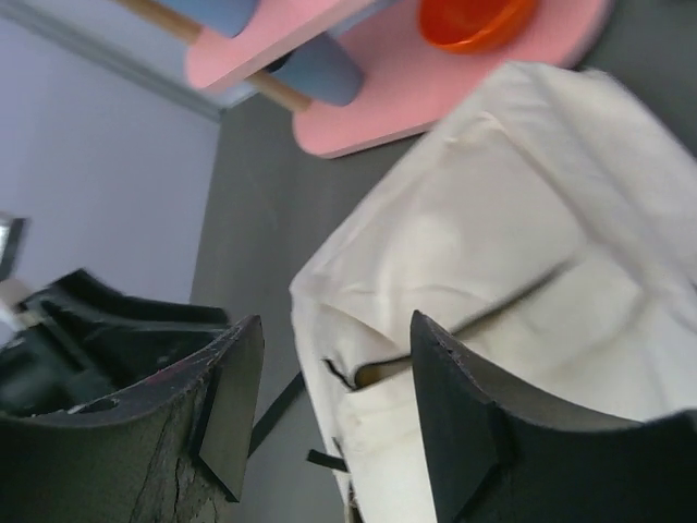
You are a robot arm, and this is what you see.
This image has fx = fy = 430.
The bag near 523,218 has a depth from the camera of 273mm.
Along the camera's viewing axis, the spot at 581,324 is 245mm out.
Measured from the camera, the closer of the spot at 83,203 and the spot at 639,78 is the spot at 639,78.
